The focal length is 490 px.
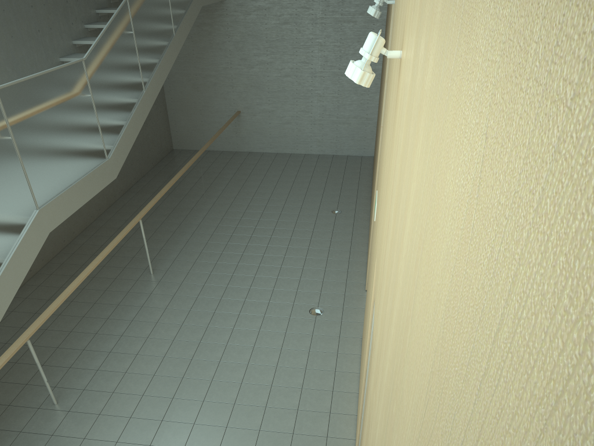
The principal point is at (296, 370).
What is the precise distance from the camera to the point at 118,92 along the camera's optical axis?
5.94 m

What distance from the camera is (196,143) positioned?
1146 cm

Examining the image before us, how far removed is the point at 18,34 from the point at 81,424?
17.4 feet

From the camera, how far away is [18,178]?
4.36 metres

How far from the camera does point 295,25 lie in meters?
9.75

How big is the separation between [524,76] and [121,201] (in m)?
9.91

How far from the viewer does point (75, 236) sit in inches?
314

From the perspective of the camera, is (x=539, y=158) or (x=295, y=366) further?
(x=295, y=366)

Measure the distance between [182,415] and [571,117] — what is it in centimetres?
483

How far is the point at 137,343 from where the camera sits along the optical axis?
5.77 meters

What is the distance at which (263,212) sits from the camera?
8.69m

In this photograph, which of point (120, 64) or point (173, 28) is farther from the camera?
point (173, 28)

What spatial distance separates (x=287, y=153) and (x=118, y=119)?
5998 millimetres

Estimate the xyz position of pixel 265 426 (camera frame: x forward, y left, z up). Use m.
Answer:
(4.74, 0.30, -0.54)

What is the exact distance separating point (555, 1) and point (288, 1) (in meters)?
11.6

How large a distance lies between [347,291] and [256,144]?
21.1 feet

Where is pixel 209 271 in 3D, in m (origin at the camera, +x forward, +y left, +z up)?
(7.08, 1.26, 1.42)

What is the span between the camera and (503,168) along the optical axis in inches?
13.1

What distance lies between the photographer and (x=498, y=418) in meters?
0.30

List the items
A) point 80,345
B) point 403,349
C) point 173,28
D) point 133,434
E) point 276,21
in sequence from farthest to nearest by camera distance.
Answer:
point 276,21 > point 173,28 > point 80,345 > point 133,434 > point 403,349

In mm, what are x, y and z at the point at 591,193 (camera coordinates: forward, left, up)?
(199, -119, 72)

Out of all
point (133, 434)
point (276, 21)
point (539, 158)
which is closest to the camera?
point (539, 158)

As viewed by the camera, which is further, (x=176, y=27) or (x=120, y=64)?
(x=176, y=27)
